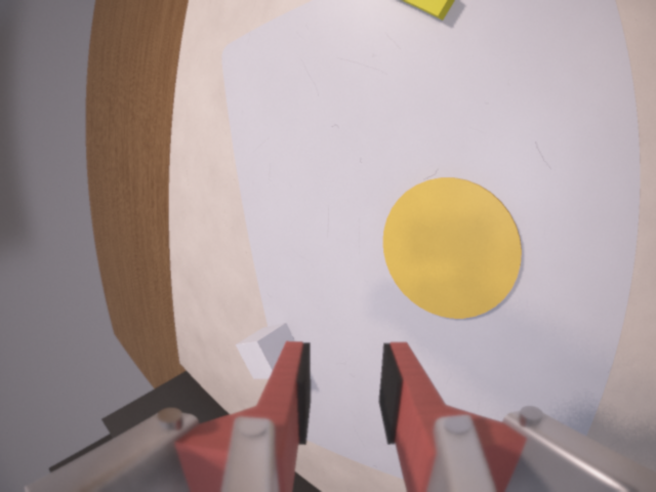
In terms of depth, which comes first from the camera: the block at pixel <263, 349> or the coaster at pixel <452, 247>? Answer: The coaster
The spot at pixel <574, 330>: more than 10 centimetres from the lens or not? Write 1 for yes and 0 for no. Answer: 1
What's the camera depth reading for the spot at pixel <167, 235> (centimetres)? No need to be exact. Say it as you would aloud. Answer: Two hundred forty-nine centimetres
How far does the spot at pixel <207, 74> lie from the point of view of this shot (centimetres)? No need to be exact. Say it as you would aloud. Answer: Thirty-two centimetres
